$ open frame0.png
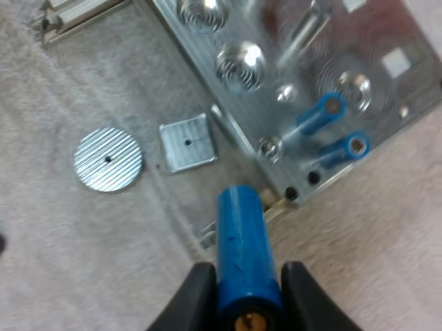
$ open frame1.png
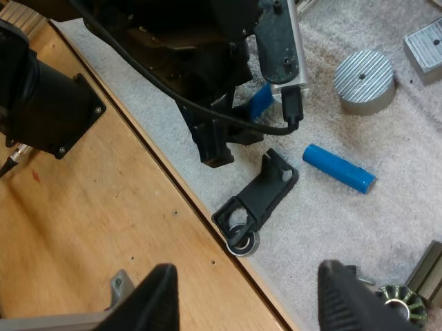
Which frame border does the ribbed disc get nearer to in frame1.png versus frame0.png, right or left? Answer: right
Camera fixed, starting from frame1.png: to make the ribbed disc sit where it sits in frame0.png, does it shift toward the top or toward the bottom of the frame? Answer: toward the bottom
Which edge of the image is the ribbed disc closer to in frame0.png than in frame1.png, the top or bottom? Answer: bottom
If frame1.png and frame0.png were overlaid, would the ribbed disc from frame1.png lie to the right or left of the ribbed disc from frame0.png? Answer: right
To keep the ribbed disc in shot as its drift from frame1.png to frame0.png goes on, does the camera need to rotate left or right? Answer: left
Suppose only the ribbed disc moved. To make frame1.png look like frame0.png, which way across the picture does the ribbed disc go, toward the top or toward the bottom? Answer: toward the bottom
